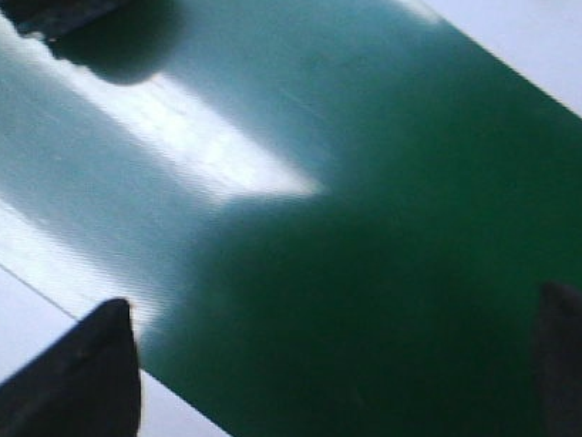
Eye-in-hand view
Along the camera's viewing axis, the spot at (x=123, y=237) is 8.9 inches out.
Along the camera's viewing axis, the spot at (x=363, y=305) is 8.9 inches out.
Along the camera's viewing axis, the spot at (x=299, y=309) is 8.9 inches out.
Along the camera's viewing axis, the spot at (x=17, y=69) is 8.9 inches out.
